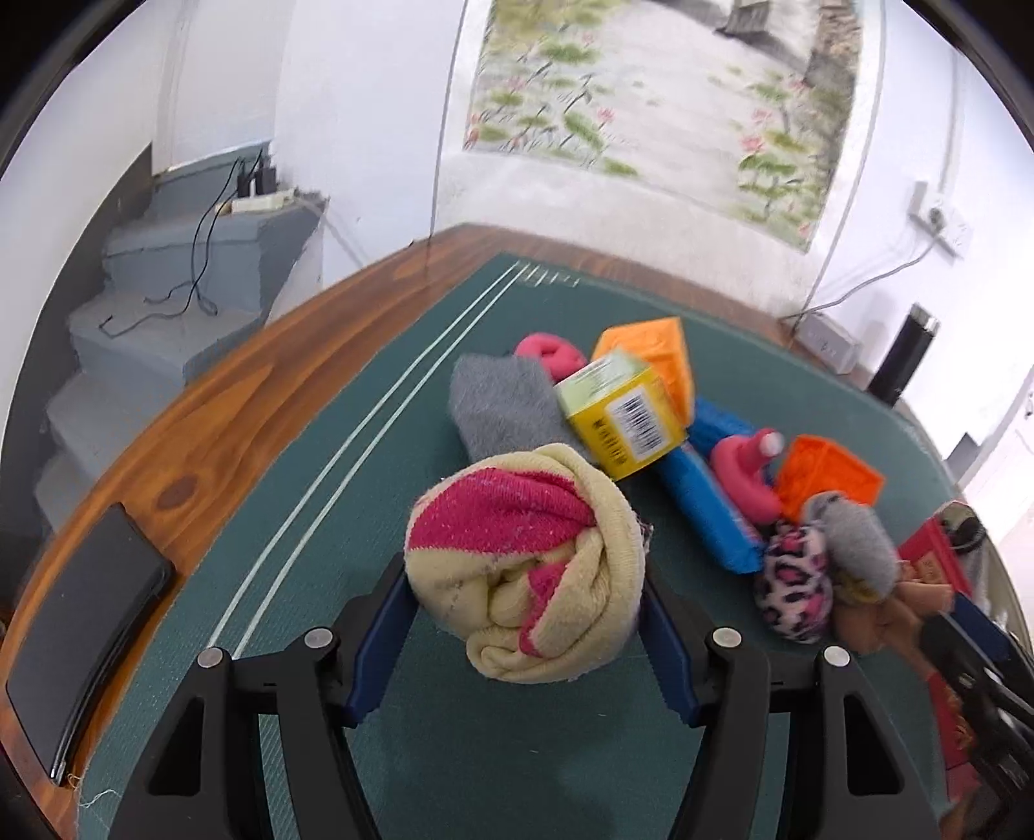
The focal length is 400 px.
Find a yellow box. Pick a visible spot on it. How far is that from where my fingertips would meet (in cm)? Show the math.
Where the fingertips would meet: pixel (521, 558), depth ≈ 13.1 cm
Yellow box: pixel (615, 404), depth ≈ 17.4 cm
Forward = object depth - fingertip depth = 17.4 - 13.1 = 4.3 cm
Right of the fingertips ≈ 4.2 cm
Down from the fingertips ≈ -5.7 cm
Total distance = √(forward² + right² + down²) = √(4.3² + 4.2² + (-5.7)²) = 8.3 cm
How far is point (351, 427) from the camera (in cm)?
22.1
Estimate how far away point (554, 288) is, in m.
0.43
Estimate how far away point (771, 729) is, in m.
0.13
